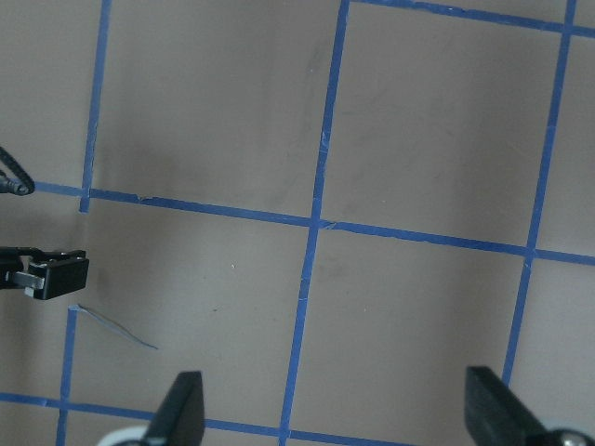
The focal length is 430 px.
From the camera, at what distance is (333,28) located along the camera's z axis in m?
0.449

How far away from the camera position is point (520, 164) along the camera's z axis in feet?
1.520

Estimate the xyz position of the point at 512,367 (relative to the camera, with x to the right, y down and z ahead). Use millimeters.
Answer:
(239, 162, 483)

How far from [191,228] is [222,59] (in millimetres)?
180

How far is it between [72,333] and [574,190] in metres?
0.567

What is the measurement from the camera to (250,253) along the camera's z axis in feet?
1.536

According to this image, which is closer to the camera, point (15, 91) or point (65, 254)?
point (65, 254)

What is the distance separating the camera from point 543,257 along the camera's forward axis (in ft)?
1.550

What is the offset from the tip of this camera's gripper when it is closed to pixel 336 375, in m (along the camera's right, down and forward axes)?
(0.029, 0.113, 0.321)

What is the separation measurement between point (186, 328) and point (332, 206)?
0.682ft

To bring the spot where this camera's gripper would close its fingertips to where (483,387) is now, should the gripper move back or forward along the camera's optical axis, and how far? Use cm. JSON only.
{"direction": "back", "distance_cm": 3.0}

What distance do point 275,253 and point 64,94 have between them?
0.909ft

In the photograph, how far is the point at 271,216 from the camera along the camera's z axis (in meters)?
0.465

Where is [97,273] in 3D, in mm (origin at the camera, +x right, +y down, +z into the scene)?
(-219, 55, 468)

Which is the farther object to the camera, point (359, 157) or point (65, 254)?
point (359, 157)

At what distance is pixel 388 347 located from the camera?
1.572 ft

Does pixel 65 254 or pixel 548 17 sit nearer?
pixel 65 254

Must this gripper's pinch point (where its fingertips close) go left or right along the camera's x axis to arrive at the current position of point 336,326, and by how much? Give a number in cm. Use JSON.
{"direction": "right", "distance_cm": 2.9}

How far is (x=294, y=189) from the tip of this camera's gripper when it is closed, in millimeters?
317

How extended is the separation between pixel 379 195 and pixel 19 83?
39.7 centimetres

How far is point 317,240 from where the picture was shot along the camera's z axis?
46.8 cm

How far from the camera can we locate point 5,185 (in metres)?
0.379

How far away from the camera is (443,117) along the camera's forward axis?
458 mm

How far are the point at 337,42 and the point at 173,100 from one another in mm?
182

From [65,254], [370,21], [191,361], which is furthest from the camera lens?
[191,361]

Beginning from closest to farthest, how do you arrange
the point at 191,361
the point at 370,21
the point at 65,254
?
the point at 65,254 < the point at 370,21 < the point at 191,361

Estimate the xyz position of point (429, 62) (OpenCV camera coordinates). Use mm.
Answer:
(136, -168, 453)
